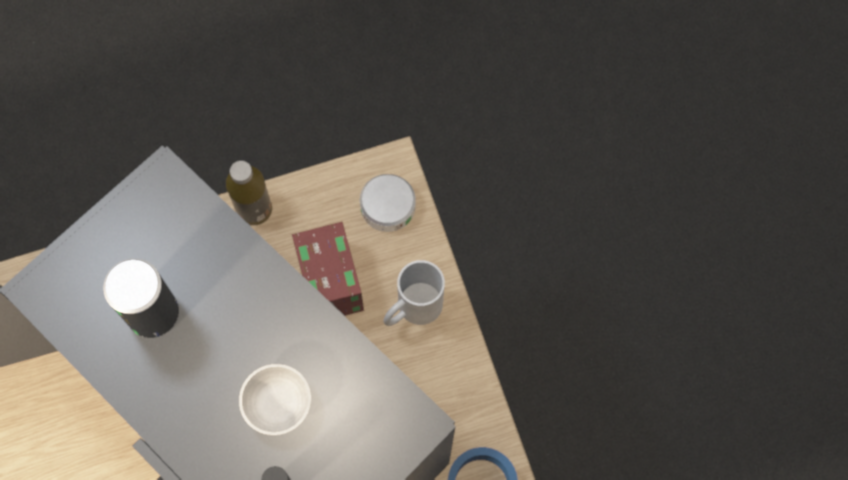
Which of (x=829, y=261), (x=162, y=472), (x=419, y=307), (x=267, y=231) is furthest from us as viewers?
(x=829, y=261)

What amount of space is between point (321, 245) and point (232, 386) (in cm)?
33.2

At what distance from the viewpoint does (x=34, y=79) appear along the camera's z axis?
289.4 centimetres

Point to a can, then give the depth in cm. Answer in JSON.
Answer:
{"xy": [387, 202], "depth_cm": 184.7}

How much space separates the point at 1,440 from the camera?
69.35 inches

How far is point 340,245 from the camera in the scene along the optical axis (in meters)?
1.76

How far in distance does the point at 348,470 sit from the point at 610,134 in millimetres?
1585

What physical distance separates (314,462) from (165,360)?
0.735 ft

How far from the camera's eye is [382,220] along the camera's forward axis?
183.8cm

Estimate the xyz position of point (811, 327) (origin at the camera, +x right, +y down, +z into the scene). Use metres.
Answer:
(0.859, 0.194, 2.708)

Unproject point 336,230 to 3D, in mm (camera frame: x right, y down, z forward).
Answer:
(-127, -14, 1768)

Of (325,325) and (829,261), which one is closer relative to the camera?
(325,325)

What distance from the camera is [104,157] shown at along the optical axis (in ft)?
9.29

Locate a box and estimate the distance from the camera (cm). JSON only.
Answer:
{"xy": [330, 266], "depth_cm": 175.0}

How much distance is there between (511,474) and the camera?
170.3cm

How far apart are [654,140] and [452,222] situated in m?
0.52

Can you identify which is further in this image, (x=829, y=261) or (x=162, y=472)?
(x=829, y=261)

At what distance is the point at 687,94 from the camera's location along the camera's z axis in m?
2.89

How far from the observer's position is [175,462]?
4.785 feet
